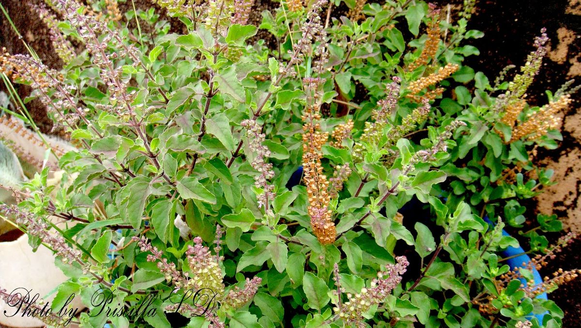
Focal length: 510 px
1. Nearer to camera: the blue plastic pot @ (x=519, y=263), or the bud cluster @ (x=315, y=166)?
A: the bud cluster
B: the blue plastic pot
A: the bud cluster
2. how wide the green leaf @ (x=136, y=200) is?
0.7 inches
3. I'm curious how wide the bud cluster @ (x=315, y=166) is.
0.7 inches
